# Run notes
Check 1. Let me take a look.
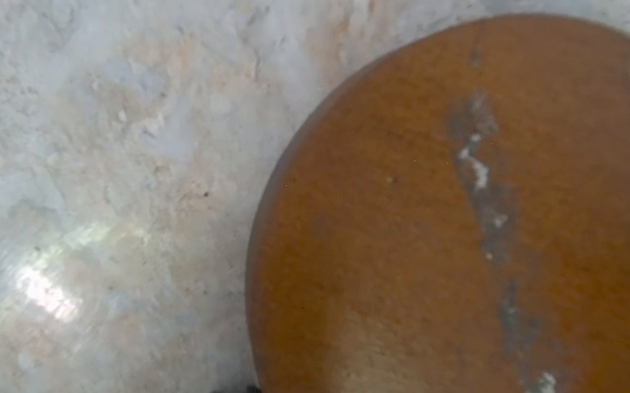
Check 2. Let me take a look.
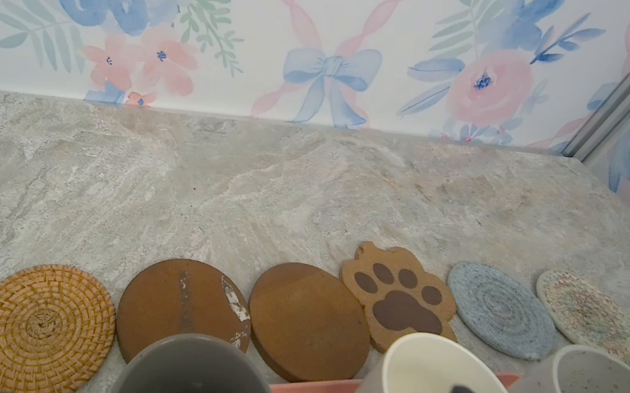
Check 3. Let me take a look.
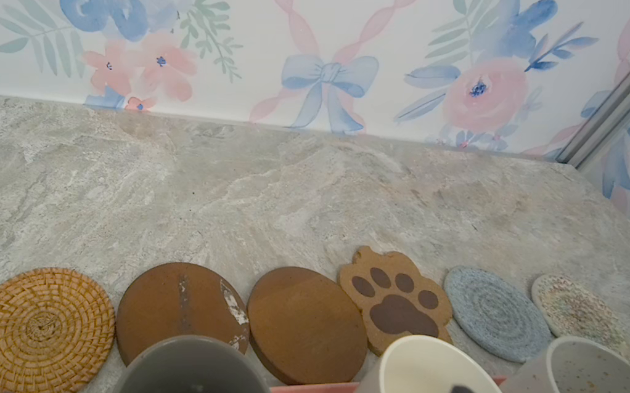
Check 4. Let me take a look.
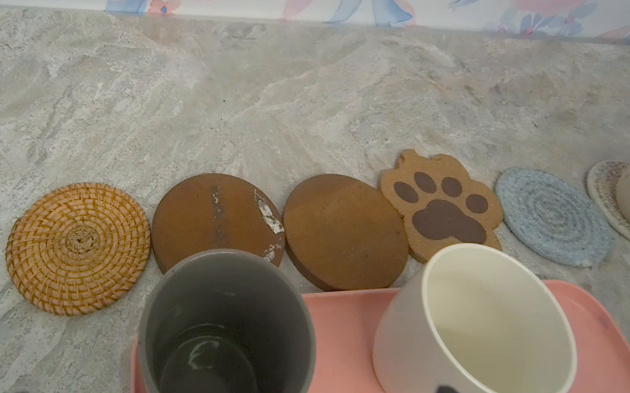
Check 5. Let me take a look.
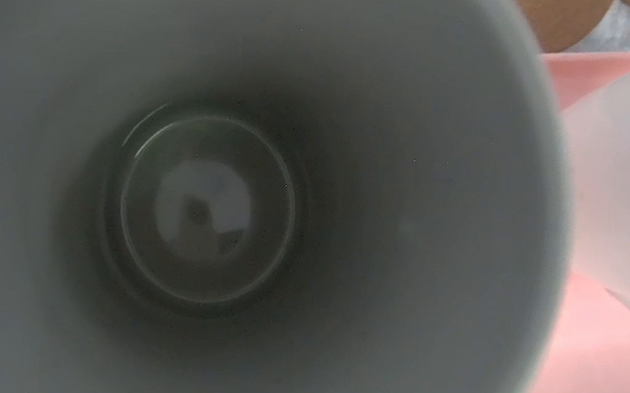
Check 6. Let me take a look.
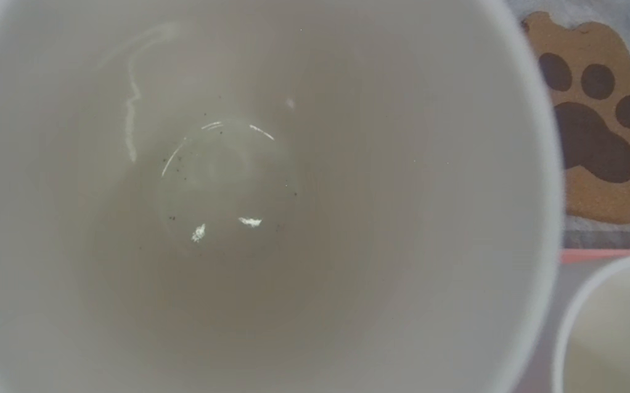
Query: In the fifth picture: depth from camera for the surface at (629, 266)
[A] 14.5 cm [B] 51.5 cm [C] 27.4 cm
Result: A
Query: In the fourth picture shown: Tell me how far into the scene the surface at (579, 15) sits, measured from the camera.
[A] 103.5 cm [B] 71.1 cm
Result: B
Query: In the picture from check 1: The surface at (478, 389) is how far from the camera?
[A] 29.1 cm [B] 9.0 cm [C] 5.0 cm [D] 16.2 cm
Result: B
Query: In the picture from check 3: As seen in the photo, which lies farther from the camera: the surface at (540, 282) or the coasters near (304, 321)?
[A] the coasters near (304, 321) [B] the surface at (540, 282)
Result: B
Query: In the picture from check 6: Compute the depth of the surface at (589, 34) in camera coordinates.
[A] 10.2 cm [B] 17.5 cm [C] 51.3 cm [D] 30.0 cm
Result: D
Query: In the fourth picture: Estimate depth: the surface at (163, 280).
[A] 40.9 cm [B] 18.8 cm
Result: B
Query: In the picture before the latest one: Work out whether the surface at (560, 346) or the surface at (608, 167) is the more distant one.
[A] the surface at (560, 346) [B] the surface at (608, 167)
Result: A
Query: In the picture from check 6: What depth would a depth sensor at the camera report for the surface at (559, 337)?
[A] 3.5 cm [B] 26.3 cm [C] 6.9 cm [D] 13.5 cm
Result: D
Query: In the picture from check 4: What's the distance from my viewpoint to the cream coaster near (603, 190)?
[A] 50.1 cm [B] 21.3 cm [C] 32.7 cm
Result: A
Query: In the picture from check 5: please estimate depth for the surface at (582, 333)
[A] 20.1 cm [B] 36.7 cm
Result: A
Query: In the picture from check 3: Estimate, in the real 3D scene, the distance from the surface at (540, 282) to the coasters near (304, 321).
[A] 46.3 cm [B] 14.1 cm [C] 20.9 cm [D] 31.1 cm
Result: D
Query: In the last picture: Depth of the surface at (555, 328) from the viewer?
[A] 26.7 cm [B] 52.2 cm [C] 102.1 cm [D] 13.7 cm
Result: D
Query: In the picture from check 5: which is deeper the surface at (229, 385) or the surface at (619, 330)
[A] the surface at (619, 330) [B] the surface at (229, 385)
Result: A
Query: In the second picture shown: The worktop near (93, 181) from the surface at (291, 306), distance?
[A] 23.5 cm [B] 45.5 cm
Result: A
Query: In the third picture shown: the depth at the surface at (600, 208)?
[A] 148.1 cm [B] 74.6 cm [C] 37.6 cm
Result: B
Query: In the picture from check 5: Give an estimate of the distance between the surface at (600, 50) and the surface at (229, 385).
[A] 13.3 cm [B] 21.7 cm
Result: B
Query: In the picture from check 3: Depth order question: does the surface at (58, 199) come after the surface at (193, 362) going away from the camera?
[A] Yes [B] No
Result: A
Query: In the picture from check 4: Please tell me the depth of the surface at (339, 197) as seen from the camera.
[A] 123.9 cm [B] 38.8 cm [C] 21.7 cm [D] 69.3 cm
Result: B
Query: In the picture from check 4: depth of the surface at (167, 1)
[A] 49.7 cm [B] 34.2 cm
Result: A
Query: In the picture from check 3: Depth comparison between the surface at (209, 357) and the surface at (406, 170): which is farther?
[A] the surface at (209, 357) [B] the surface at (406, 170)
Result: B
